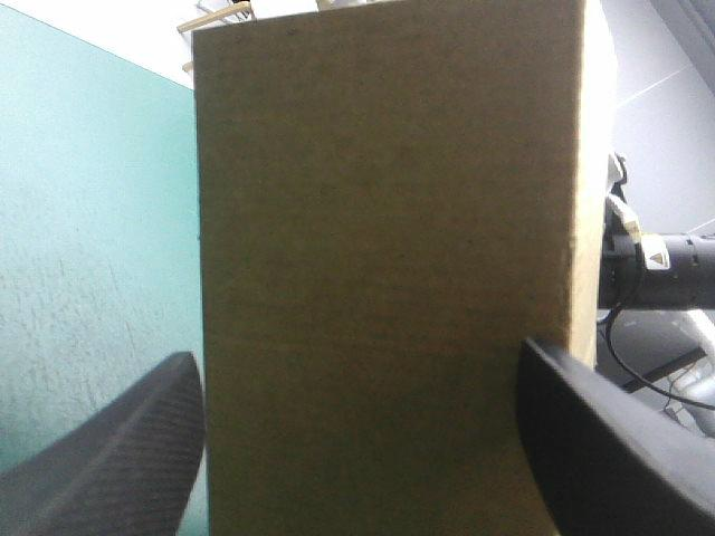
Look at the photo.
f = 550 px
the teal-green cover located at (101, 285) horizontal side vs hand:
left
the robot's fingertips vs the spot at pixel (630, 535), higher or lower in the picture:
higher
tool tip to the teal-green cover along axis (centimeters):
33.3
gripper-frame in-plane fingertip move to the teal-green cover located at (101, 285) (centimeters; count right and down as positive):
[-21.4, 13.3]
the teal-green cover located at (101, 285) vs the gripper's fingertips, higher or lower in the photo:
higher
